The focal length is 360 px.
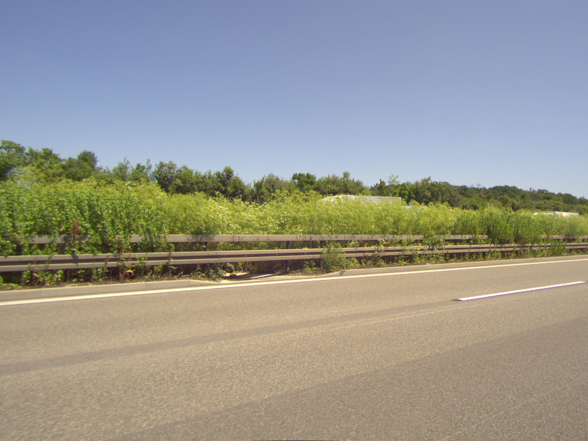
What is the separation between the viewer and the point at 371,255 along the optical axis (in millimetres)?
12817

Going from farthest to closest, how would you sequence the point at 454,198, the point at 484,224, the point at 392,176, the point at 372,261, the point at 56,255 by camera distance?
the point at 454,198, the point at 392,176, the point at 484,224, the point at 372,261, the point at 56,255

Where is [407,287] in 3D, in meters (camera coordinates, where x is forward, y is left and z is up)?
(8.79, -2.78, -1.56)

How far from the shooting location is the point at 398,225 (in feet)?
44.7

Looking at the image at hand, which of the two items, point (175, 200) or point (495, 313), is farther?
point (175, 200)

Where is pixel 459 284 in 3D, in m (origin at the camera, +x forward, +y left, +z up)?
(9.12, -4.20, -1.58)

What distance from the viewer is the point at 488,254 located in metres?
16.5

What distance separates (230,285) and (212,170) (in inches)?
1196

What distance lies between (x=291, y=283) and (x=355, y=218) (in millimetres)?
4611

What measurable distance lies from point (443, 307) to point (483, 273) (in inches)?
233

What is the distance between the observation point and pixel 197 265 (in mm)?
10625

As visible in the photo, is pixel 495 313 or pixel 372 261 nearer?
pixel 495 313

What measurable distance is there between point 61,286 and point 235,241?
5.27m

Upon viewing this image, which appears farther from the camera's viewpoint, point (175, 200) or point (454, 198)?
point (454, 198)

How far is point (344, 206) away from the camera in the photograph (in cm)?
1249

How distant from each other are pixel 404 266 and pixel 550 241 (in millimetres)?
11912

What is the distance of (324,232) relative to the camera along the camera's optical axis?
11.9 meters

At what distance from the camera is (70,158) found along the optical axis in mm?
30860

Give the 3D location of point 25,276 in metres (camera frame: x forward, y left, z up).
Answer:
(7.82, 5.76, -1.15)

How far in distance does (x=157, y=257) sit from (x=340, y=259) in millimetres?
5367

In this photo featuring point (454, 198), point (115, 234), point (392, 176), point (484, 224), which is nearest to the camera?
point (115, 234)

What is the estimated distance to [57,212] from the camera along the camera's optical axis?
8.19 m

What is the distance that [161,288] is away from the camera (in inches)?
324
